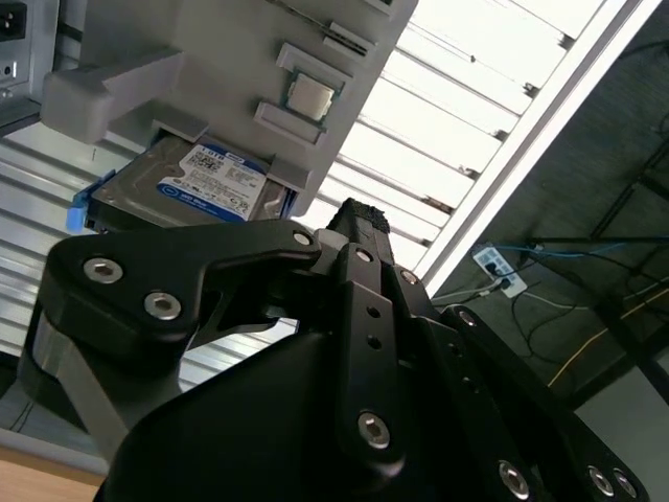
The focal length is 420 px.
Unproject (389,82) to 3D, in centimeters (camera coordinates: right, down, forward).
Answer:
(4.5, -13.3, 33.0)

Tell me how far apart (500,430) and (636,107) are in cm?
137.6

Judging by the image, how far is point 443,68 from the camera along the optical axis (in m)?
0.33

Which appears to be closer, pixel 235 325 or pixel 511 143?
pixel 235 325

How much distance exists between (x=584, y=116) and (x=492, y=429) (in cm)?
131.5

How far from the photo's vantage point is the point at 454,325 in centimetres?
12.0

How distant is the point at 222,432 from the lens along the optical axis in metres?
0.06

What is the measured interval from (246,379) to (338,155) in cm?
30.9

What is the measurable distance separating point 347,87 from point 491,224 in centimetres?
112.6

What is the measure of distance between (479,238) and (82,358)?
4.548 ft

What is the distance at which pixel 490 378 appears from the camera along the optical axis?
0.11 meters

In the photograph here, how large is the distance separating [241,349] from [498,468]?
459 millimetres

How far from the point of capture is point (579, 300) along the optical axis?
144.9 centimetres

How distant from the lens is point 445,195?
381mm

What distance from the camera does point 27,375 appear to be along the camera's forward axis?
0.276 feet

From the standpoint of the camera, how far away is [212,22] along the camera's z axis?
30.6cm

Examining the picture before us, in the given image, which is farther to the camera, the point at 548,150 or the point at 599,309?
the point at 599,309

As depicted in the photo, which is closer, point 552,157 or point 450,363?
point 450,363

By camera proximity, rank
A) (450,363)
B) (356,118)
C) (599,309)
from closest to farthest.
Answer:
(450,363), (356,118), (599,309)

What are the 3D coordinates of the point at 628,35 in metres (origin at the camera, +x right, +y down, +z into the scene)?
(0.220, -0.158, 0.305)

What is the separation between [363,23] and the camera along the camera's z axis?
301 mm

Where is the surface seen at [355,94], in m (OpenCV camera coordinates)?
(0.018, -0.122, 0.329)

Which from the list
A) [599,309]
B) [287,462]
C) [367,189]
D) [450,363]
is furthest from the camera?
[599,309]
